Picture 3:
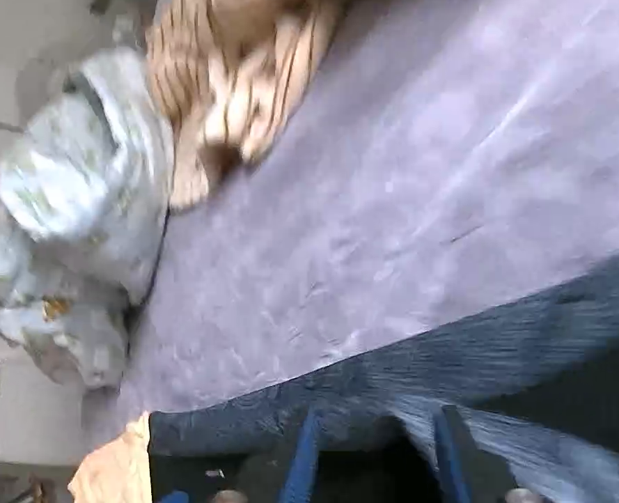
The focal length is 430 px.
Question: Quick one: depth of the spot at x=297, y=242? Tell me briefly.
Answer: I'd say 29 centimetres.

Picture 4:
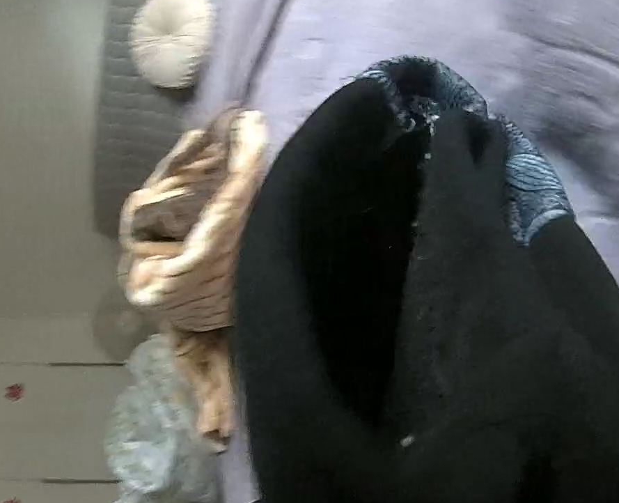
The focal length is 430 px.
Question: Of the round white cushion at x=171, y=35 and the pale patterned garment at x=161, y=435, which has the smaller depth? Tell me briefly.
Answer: Closer: the pale patterned garment

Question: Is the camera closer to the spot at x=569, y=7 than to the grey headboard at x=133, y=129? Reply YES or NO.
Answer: YES

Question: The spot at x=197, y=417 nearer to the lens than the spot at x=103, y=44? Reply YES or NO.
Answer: YES

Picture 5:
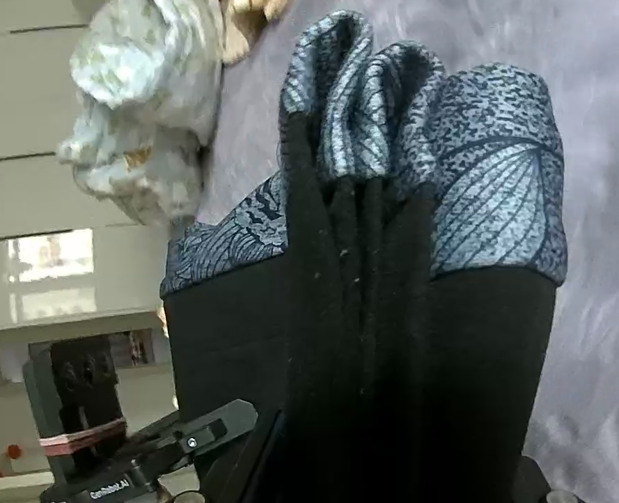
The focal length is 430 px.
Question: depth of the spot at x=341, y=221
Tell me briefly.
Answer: 9 centimetres from the camera.

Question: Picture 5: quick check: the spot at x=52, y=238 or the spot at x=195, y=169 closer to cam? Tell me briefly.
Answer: The spot at x=195, y=169, by the look of it.

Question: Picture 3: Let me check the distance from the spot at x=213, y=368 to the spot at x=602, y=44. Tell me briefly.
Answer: Around 35 centimetres, point to point.

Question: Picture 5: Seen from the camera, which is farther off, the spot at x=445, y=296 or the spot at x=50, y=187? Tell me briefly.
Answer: The spot at x=50, y=187 is the farther one.

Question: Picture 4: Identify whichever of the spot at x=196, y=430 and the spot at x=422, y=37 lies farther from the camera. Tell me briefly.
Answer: the spot at x=196, y=430

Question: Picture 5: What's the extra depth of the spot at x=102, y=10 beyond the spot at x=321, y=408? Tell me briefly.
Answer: The spot at x=102, y=10 is farther by 56 centimetres.

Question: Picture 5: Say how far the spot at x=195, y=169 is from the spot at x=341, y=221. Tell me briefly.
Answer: Somewhere around 71 centimetres.

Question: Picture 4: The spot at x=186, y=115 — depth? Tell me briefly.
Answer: 168 centimetres or so.

